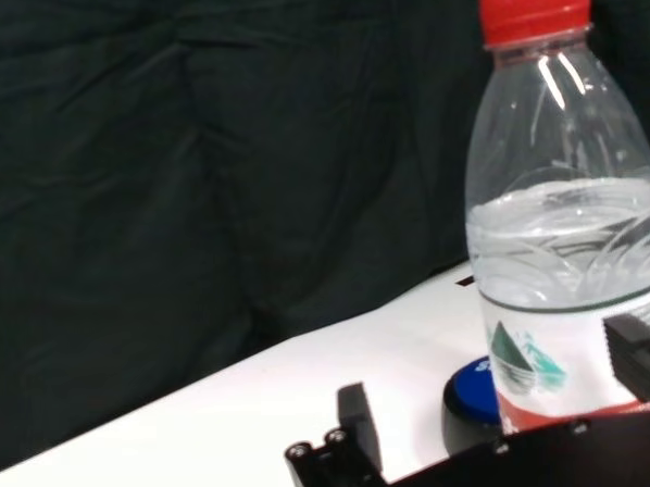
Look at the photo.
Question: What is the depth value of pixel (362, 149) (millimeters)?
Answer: 546mm

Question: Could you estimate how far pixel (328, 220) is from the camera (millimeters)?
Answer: 549mm

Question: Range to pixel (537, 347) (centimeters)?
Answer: 21.8cm

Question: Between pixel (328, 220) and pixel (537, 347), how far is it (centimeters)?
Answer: 34.2cm

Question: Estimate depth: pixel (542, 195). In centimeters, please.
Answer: 20.5cm

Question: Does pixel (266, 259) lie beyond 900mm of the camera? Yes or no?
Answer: no

